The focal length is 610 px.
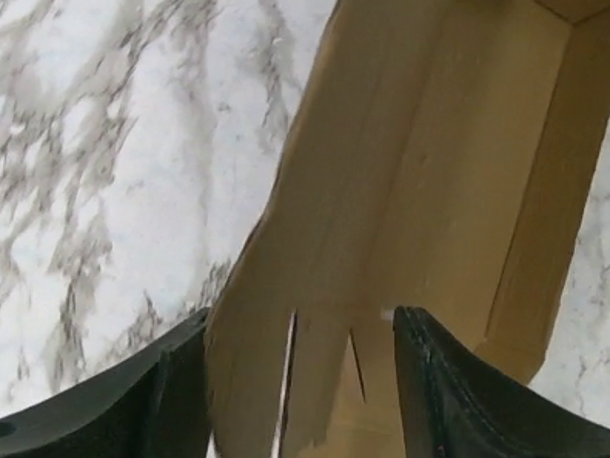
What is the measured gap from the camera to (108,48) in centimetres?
43.4

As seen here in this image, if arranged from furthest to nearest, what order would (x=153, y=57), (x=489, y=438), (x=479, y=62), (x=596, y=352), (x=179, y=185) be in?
(x=153, y=57)
(x=179, y=185)
(x=596, y=352)
(x=479, y=62)
(x=489, y=438)

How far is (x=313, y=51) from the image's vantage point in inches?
15.83

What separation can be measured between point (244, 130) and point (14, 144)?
0.166 metres

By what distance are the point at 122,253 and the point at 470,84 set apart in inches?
9.46

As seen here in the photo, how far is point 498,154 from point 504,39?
57 millimetres

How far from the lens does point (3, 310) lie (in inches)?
15.92

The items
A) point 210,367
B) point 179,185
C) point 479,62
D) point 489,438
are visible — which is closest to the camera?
point 489,438

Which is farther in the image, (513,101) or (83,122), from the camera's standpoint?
(83,122)

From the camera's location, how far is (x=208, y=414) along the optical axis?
12.8 centimetres

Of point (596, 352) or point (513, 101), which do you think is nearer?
point (513, 101)

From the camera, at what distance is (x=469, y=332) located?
0.301 m

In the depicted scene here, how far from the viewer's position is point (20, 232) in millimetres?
415

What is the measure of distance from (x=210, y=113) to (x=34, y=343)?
18.8 centimetres

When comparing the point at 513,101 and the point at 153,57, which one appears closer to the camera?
the point at 513,101

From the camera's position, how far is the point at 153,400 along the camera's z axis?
0.303ft

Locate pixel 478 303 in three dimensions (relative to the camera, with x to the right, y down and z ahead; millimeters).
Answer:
(88, 38, 303)

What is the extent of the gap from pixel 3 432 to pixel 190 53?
0.375m

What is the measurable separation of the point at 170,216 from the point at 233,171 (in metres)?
0.050

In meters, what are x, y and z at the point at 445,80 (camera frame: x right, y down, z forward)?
(0.069, -0.072, 0.292)

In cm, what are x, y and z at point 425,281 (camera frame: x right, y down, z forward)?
(6.0, 2.6, 29.4)

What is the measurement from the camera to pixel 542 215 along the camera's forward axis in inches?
11.42

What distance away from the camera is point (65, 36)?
0.444 metres
